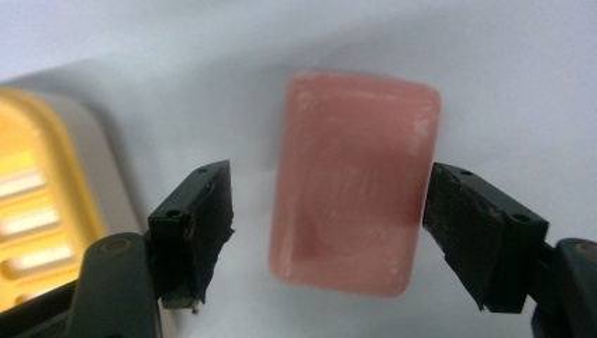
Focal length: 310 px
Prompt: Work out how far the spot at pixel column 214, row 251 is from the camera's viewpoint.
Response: 8.6cm

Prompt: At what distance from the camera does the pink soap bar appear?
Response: 10.3cm

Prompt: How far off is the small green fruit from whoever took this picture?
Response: no small green fruit in this image

